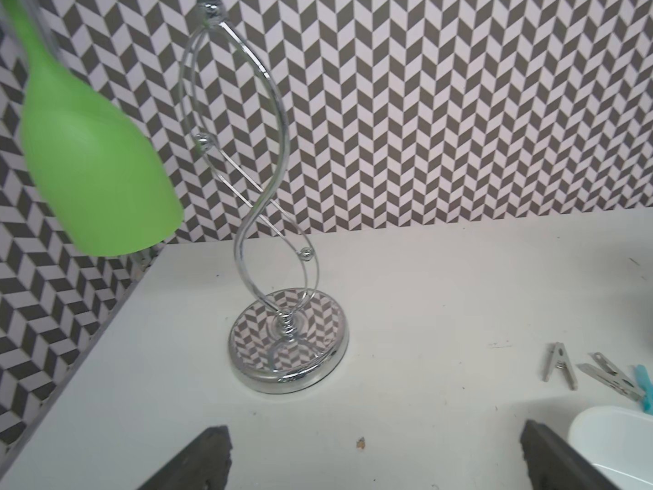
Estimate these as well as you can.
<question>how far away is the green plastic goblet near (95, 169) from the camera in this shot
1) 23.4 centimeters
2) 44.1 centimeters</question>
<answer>1) 23.4 centimeters</answer>
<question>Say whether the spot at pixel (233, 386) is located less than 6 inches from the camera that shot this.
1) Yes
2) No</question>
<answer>2) No</answer>
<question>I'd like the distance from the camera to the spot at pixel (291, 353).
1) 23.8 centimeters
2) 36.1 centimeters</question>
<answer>2) 36.1 centimeters</answer>
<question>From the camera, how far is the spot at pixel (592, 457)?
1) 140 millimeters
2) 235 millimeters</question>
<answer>2) 235 millimeters</answer>
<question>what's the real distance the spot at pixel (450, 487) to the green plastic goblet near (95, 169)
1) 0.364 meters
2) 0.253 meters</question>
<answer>1) 0.364 meters</answer>
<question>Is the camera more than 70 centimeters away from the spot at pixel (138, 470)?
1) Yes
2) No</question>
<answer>2) No</answer>
